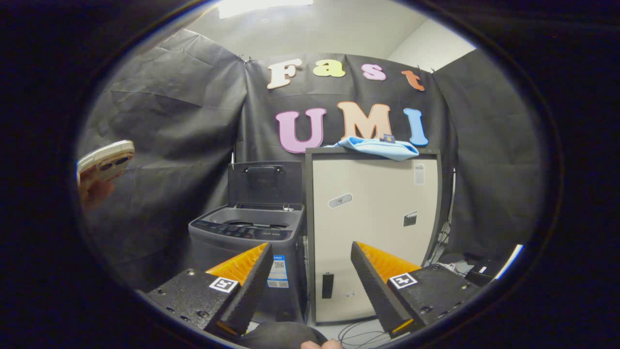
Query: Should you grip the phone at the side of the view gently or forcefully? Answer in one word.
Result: Gently
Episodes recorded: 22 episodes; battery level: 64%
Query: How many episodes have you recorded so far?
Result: You have recorded 22 episodes so far.
Query: Can you tell how far the surface at (248,104) is from the camera (inches)? Number only.
Result: 32.3
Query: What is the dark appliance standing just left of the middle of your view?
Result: It is a top-loading washing machine.
Query: Report the point-to-point distance between the washer at (249,230) and the cloth at (378,147). Measure in inches. Number only.
Result: 16.2
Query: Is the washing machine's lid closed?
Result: No, it's open.
Query: Looking at this photo, is the surface at (301,228) or the cloth at (378,147) farther from where the picture was taken?
Result: surface at (301,228)
